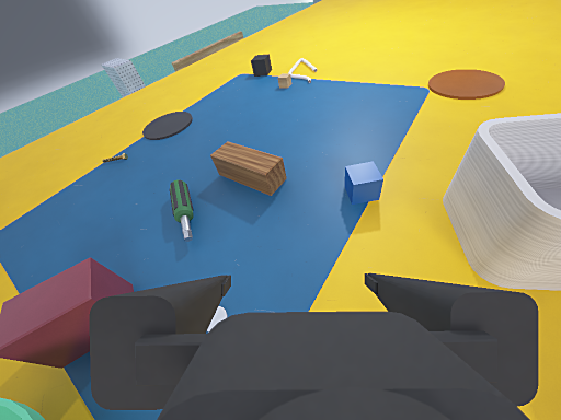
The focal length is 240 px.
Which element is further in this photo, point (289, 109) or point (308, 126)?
point (289, 109)

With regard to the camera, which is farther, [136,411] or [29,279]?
[29,279]

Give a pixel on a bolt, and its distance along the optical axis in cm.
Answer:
[114, 159], 39.6 cm

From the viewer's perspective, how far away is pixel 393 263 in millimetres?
205

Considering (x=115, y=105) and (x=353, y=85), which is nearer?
(x=353, y=85)

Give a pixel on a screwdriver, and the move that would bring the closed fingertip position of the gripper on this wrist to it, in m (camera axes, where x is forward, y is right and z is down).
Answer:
(182, 207), offset (0.109, -0.122, -0.049)

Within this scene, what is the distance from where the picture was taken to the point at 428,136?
0.308 meters

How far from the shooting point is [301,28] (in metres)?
0.765

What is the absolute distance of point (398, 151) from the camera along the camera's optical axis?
29.8 centimetres

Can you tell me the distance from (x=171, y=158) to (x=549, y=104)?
535mm

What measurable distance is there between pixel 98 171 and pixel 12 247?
0.149 meters

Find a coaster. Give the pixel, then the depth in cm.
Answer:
(167, 125), 45.1 cm

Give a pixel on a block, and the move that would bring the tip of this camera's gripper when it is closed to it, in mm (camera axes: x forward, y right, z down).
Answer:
(250,167), offset (112, -46, -95)

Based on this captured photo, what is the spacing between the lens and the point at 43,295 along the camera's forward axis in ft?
0.569

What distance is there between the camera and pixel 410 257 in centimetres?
20.5

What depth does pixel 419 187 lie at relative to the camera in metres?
0.255

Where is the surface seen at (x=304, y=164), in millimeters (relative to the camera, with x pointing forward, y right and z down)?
(311, 31, -60)

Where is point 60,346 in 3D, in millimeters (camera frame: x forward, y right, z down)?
(177, -166, 103)

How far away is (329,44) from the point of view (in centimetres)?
61.8

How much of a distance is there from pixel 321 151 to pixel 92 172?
375 millimetres

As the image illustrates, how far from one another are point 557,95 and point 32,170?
2.770 feet

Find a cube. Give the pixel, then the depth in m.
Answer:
[363, 183], 0.231 m
